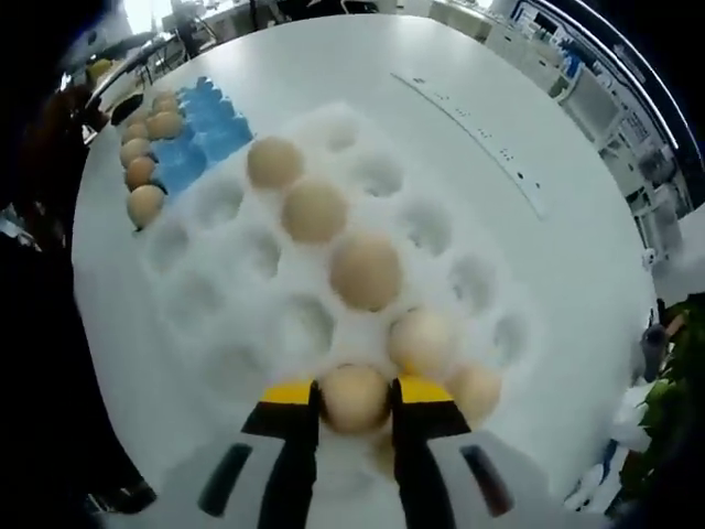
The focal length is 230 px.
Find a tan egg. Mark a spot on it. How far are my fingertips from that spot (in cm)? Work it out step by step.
Where the fingertips would meet: at (375, 365), depth ≈ 12.8 cm
Tan egg: at (366, 267), depth ≈ 12.2 cm
Forward = object depth - fingertip depth = 12.2 - 12.8 = -0.6 cm
Right of the fingertips ≈ -0.6 cm
Down from the fingertips ≈ -5.8 cm
Total distance = √(forward² + right² + down²) = √((-0.6)² + (-0.6)² + (-5.8)²) = 5.9 cm
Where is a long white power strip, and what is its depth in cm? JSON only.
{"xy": [530, 186], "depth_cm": 21.8}
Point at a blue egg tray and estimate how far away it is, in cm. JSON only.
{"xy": [216, 129], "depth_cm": 17.0}
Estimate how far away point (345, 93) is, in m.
0.225
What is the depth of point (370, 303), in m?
0.127
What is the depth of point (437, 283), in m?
0.140
